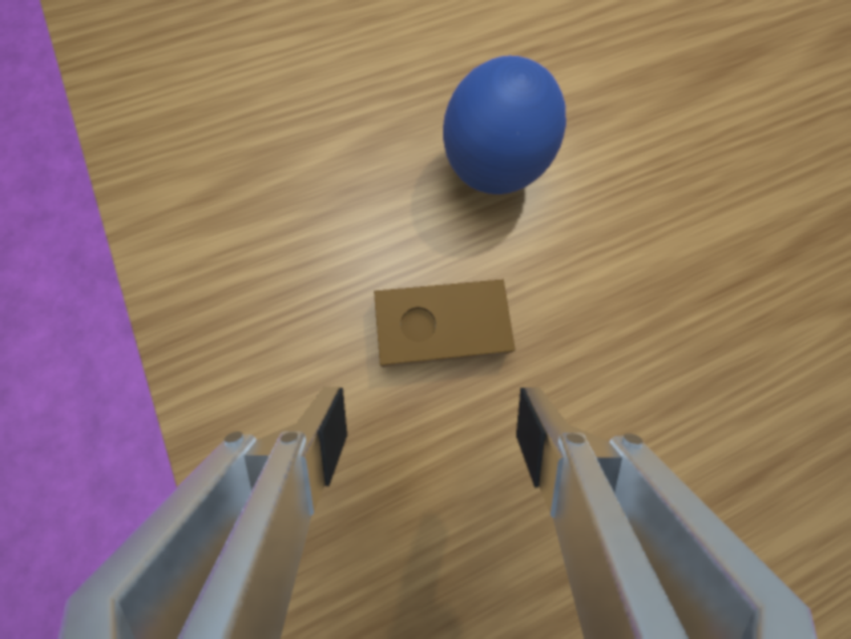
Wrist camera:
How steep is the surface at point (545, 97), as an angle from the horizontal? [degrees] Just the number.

25

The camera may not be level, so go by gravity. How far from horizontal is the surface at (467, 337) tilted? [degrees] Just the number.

0

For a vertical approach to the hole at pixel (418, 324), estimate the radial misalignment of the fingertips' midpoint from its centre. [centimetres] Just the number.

4.3

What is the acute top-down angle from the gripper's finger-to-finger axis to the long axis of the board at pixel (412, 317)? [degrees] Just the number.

6

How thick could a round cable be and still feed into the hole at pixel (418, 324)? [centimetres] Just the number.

1.9

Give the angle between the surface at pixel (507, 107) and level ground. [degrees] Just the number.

25

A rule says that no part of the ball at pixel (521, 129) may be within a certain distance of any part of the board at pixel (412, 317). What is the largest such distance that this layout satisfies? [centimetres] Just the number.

5.0

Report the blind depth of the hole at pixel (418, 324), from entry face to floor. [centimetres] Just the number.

0.4

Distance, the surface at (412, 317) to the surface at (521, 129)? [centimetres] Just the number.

10.7

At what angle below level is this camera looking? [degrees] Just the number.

77

